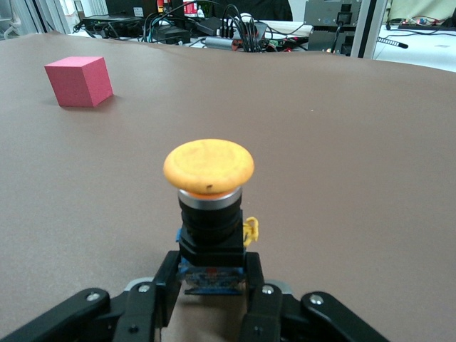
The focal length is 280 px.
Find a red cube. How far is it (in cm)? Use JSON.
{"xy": [80, 78], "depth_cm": 38.5}
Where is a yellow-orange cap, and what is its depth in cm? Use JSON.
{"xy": [204, 167], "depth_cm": 10.8}
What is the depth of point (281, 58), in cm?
62.3
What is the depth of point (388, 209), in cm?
21.5
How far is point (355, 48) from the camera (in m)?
0.553
